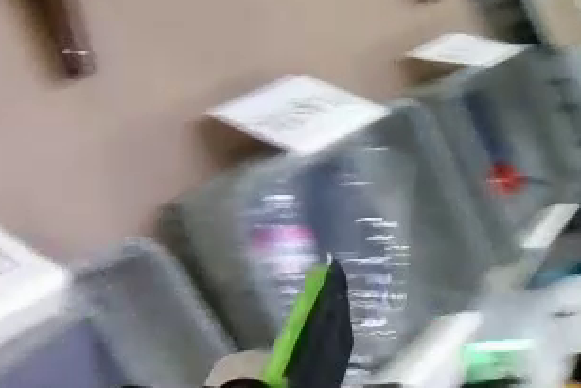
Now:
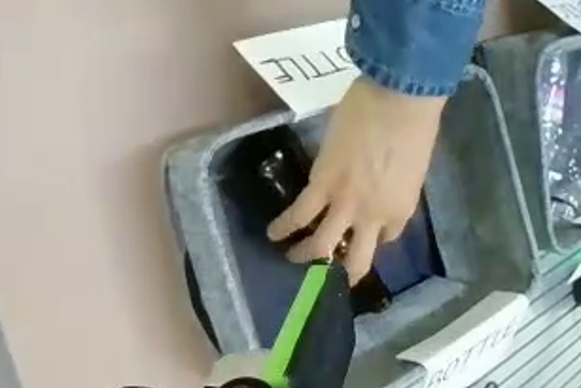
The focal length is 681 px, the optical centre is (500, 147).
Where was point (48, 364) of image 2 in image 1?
out of view
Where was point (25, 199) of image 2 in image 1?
out of view
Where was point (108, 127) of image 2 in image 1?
out of view
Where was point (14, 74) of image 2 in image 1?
out of view
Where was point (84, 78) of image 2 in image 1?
out of view
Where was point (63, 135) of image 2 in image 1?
out of view
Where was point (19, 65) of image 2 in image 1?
out of view
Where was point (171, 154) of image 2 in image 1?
out of view
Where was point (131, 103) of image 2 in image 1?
out of view
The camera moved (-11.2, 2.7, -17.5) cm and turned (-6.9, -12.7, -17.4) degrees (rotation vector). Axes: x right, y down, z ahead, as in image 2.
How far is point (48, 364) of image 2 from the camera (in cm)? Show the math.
Same point in image 1: out of view, so can't triangulate
Depth by eye ≈ 38.6 cm
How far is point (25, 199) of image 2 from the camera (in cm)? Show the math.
Same point in image 1: out of view, so can't triangulate
Depth by eye ≈ 38.9 cm
